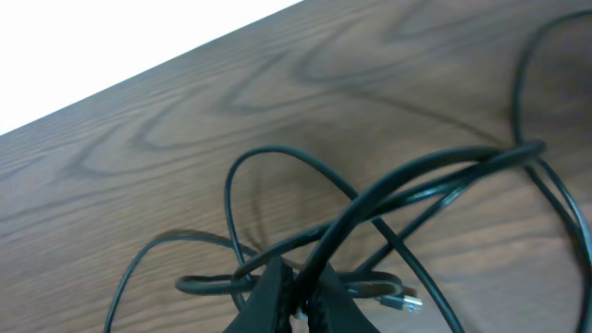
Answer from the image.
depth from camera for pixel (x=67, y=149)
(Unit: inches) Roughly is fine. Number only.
14
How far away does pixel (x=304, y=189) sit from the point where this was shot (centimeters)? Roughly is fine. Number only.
29
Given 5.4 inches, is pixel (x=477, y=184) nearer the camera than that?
no
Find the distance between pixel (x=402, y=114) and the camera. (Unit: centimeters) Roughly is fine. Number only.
29
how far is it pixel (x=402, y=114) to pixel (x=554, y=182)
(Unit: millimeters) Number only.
135
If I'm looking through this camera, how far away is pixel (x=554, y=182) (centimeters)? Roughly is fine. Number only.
24
